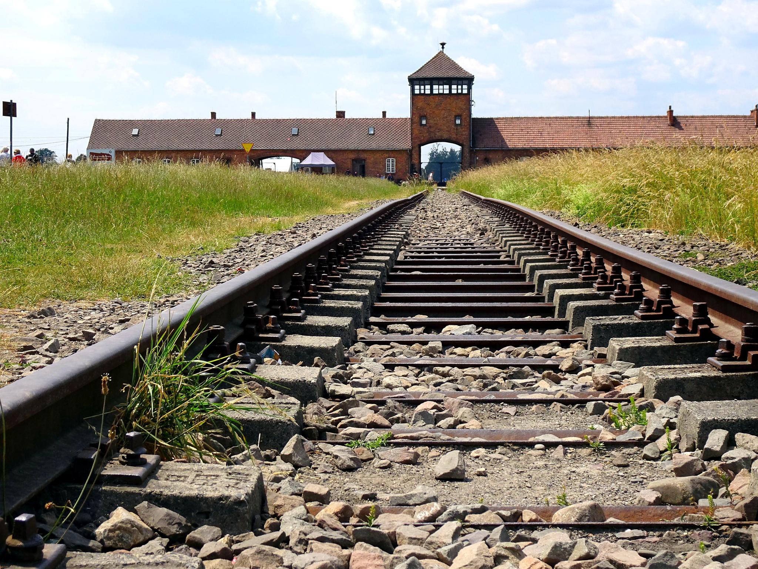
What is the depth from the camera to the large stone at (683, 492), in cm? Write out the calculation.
Opposite edges: (647, 488), (719, 484)
Physical size across the view ≈ 21.5 cm
Apparent size = √((719 − 647)² + (488 − 484)²) = 72 px
Focal length ≈ 800 px
Depth = focal length × physical size / apparent size = 800 × 21.5 / 72 = 238.9 cm
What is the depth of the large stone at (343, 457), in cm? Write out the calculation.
Opposite edges: (333, 461), (361, 461)
Physical size across the view ≈ 9.8 cm
Apparent size = 361 − 333 = 28 px
Depth = focal length × physical size / apparent size = 800 × 9.8 / 28 = 280.0 cm
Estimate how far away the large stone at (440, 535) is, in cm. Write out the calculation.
Opposite edges: (428, 548), (460, 522)
Physical size across the view ≈ 10.7 cm
Apparent size = √((460 − 428)² + (548 − 522)²) = 41 px
Depth = focal length × physical size / apparent size = 800 × 10.7 / 41 = 208.8 cm
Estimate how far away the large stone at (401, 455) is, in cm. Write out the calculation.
Opposite edges: (377, 454), (419, 456)
Physical size across the view ≈ 14.8 cm
Apparent size = √((419 − 377)² + (456 − 454)²) = 42 px
Depth = focal length × physical size / apparent size = 800 × 14.8 / 42 = 281.9 cm
